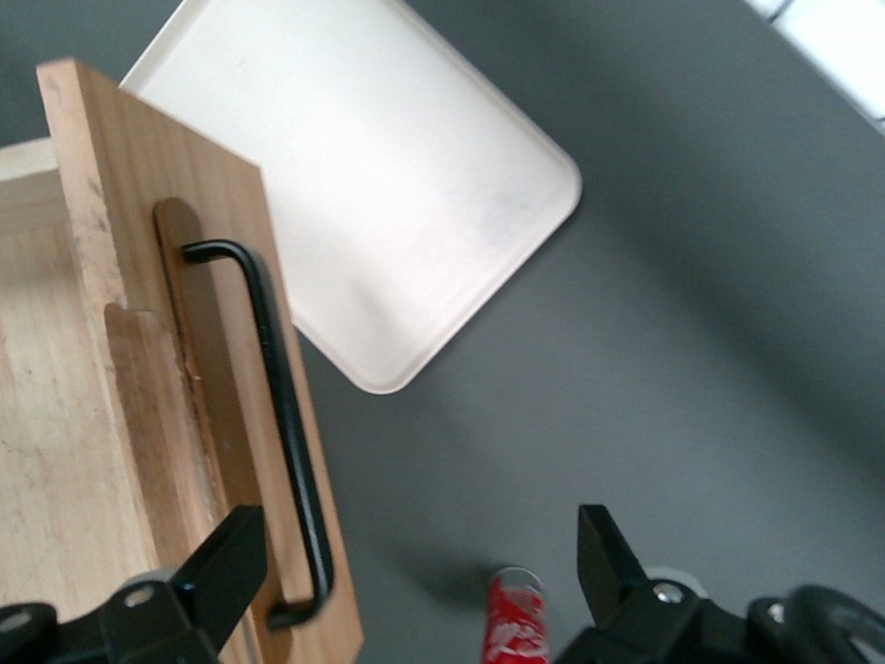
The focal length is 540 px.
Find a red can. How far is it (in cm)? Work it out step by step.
Position in the image: (515, 614)
Edge pixels: (487, 615), (545, 615)
Size in the image = 545 - 487 = 58 px
Physical size ≈ 4.8 cm
Depth = focal length * physical size / size in the image = 540 * 4.8 / 58 = 44.7 cm
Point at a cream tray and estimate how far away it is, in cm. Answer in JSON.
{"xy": [375, 194], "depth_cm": 47.5}
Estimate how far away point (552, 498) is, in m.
0.481
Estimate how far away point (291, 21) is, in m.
0.471
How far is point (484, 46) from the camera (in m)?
0.452
